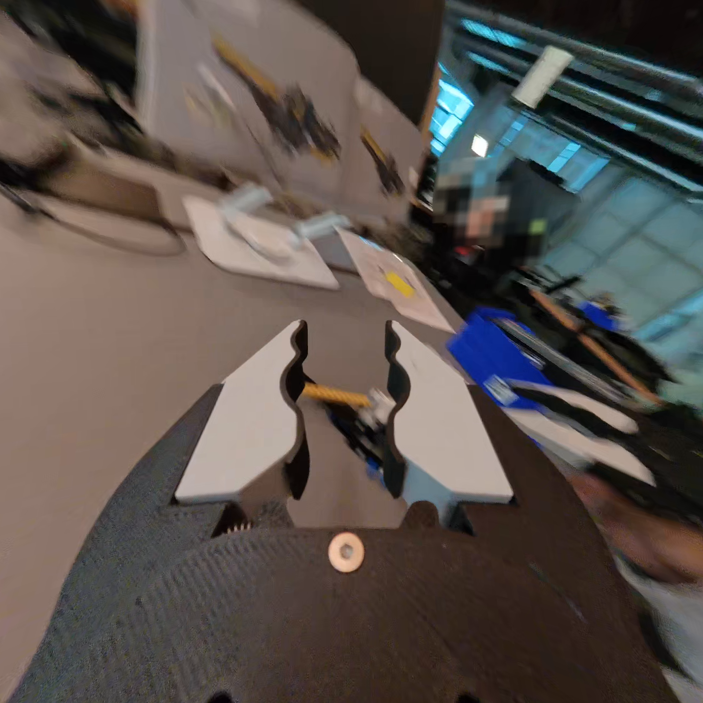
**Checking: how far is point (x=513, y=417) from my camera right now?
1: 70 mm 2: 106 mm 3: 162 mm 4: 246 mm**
4: 246 mm

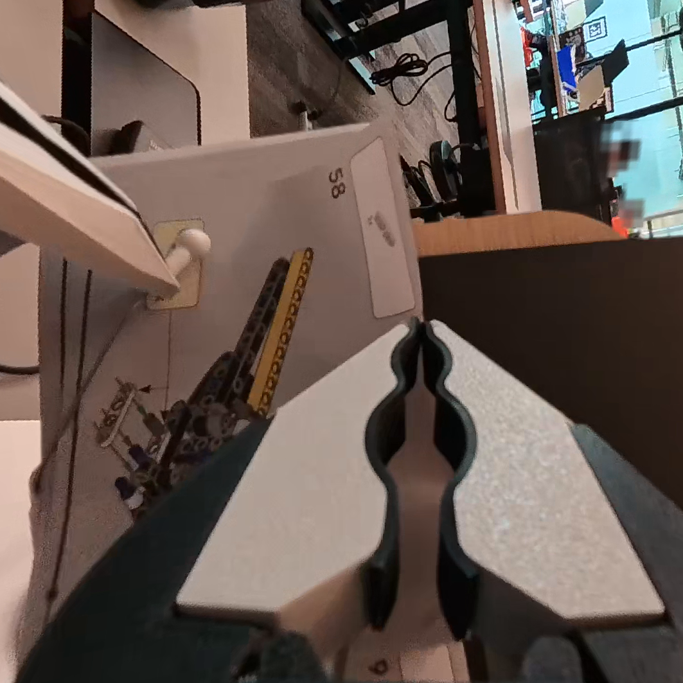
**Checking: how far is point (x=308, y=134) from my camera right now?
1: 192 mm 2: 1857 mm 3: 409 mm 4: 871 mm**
1: 192 mm

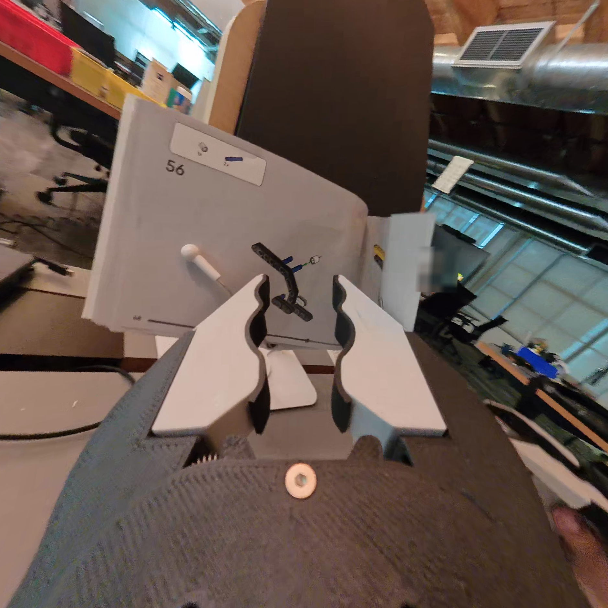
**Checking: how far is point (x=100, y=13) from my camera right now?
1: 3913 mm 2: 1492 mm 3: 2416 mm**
1: 3913 mm

